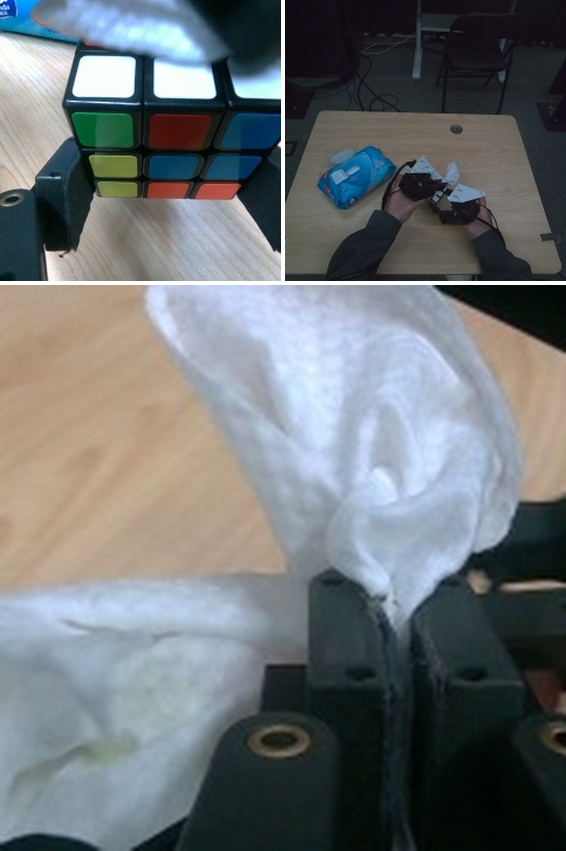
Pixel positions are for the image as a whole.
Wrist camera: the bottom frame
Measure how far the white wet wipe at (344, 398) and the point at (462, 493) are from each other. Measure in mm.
27 mm
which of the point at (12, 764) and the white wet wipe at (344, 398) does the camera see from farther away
the point at (12, 764)
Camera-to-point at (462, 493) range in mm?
108 mm
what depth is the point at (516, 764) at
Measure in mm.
69 mm
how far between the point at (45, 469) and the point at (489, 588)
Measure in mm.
195 mm
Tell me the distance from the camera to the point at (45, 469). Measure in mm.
287 mm
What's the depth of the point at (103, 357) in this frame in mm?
334 mm
